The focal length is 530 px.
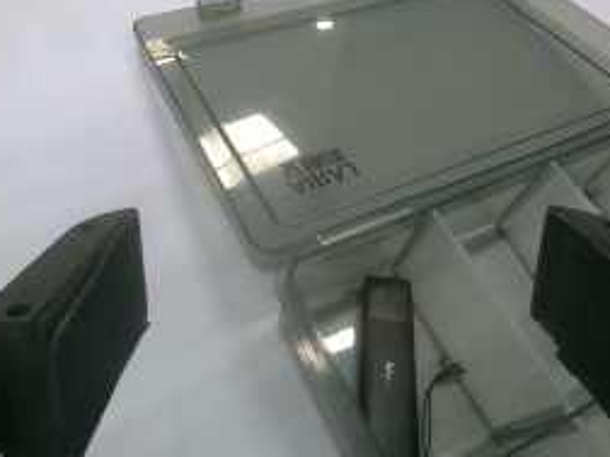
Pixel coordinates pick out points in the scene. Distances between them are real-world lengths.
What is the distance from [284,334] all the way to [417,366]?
0.146ft

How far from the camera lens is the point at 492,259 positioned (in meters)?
0.199

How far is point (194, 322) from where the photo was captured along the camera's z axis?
172mm

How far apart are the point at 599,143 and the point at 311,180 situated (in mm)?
100

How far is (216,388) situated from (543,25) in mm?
242

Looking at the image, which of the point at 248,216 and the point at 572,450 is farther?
the point at 248,216

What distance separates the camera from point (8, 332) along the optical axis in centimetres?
6.0

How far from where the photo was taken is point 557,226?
0.307ft

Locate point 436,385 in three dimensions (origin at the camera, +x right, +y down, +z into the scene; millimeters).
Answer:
(42, 50, 172)

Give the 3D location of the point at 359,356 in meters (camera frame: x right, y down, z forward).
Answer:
(0.017, 0.041, 0.172)

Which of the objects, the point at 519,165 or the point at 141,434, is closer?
the point at 141,434

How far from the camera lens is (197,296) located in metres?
0.176

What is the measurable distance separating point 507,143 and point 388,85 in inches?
2.27

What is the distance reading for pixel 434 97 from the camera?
0.238m

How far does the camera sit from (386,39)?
25.1cm

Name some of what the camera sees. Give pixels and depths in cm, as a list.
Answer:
- black USB stick [388, 380]: 16.1 cm

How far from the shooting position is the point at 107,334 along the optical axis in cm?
7.9

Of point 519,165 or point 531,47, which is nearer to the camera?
point 519,165
